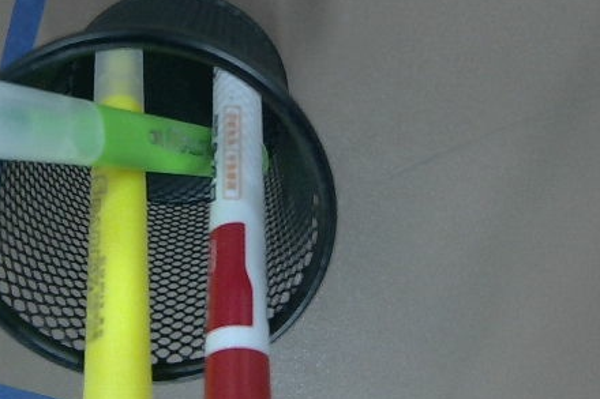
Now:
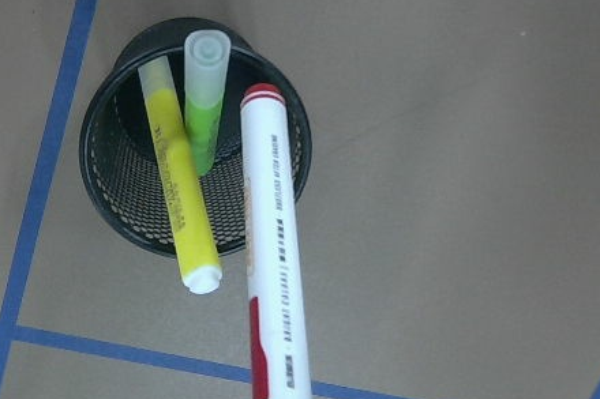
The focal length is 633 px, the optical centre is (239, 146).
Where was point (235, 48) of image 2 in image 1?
moved
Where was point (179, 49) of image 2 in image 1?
moved
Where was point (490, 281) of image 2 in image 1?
out of view
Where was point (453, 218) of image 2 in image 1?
[564, 281]
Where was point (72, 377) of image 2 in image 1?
out of view
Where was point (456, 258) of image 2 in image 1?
[561, 334]
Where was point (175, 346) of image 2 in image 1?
out of view
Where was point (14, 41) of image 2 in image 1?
out of view
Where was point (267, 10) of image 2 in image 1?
out of view
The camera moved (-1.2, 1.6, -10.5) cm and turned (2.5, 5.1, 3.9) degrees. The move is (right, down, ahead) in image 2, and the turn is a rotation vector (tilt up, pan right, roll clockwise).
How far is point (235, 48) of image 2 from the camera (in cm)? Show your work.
Same point in image 1: it moved, so can't triangulate
Estimated depth ~ 23.5 cm
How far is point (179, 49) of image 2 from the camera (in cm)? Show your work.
Same point in image 1: it moved, so can't triangulate
Estimated depth ~ 23.4 cm
